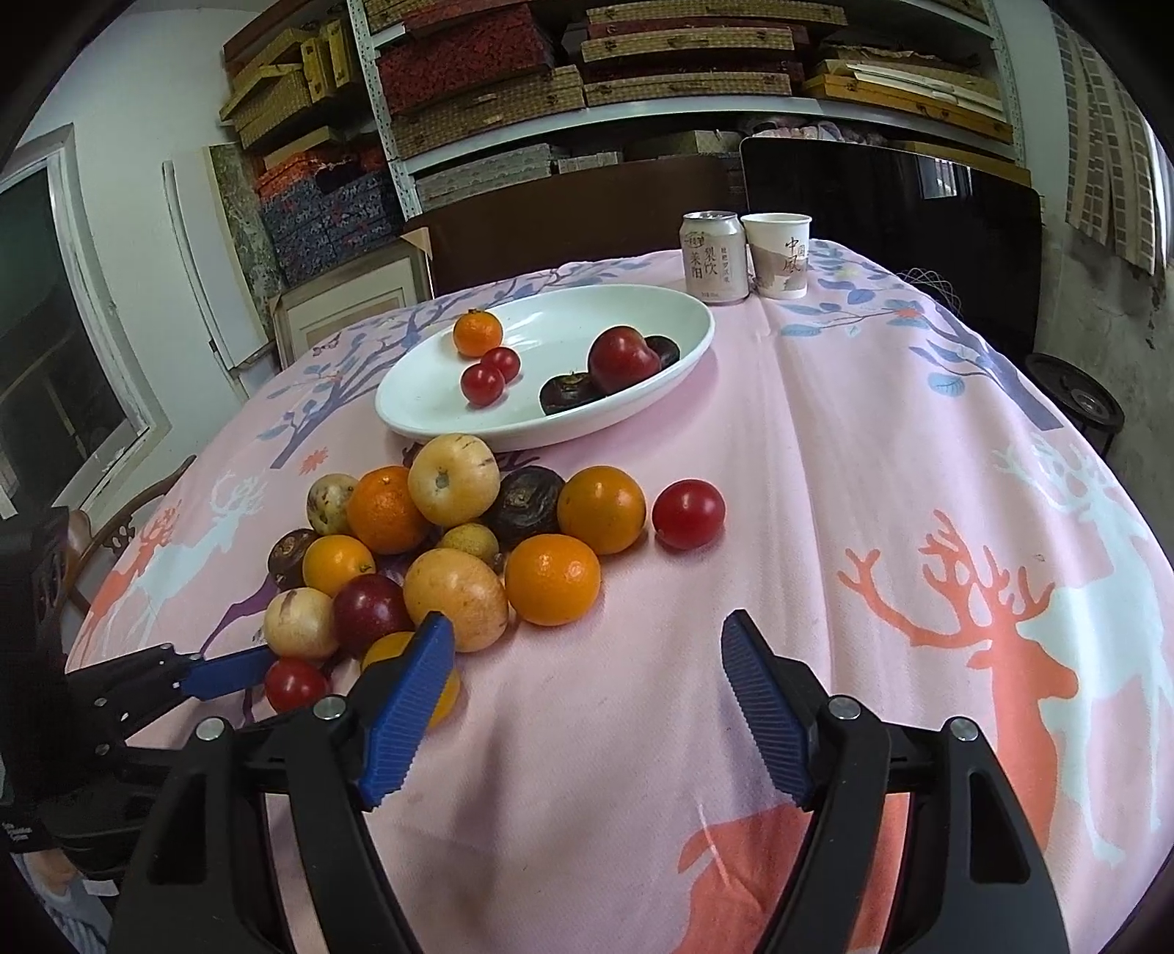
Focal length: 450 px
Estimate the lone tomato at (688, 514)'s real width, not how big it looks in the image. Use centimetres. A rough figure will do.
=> About 3 centimetres, judging by the image.
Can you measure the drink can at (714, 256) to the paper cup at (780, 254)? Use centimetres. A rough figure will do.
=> Estimated: 7 centimetres.
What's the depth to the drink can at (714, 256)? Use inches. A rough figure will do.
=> I'd say 15 inches.
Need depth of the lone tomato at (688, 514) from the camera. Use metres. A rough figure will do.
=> Its depth is about 0.18 metres.
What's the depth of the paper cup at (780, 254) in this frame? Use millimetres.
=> Around 360 millimetres.
